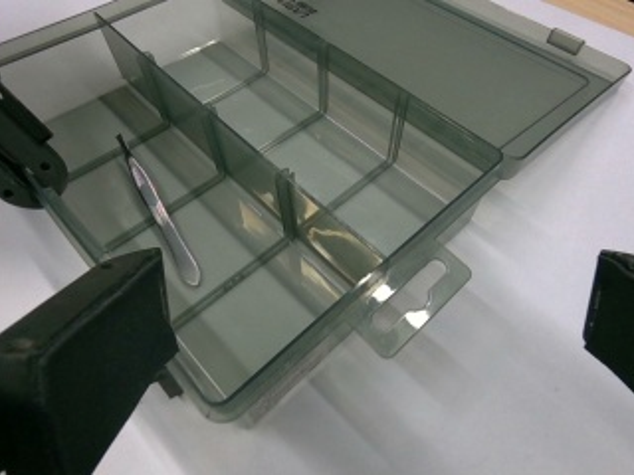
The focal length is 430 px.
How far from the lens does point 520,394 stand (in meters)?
0.147

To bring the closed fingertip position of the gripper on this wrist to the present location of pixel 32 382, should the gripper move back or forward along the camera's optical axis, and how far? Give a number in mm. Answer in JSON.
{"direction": "back", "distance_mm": 56}

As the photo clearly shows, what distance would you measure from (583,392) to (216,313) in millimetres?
136

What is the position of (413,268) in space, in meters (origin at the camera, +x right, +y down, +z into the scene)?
(0.031, 0.010, 0.135)

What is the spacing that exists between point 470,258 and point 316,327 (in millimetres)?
88

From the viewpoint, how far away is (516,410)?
14.4 centimetres

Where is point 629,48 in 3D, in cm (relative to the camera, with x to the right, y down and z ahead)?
(19.4, -11.8, 25.5)

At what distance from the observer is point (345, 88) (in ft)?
0.679

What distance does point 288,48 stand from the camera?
0.219m

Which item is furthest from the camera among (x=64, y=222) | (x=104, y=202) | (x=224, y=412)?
(x=104, y=202)

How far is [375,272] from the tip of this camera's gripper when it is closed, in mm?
16

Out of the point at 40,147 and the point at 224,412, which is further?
the point at 40,147

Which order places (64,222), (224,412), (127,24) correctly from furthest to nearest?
(127,24) → (64,222) → (224,412)

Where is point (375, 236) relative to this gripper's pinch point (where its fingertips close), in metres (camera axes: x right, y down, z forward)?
(0.010, -0.007, 0.073)

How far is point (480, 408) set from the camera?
145 mm

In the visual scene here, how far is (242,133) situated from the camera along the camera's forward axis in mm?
221

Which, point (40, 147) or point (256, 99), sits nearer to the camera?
point (40, 147)

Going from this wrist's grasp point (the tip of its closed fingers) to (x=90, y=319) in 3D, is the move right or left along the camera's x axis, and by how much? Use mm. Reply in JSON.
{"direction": "left", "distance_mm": 48}

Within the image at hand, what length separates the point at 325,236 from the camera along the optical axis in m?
0.156

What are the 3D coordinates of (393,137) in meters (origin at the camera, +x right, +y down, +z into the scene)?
(0.035, -0.045, 0.194)

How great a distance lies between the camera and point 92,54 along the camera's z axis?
224mm

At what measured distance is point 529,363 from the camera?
0.152 meters

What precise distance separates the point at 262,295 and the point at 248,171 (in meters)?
0.051

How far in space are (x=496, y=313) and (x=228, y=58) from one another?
20.4 centimetres

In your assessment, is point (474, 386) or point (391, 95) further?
point (391, 95)

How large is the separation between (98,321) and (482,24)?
28.8cm
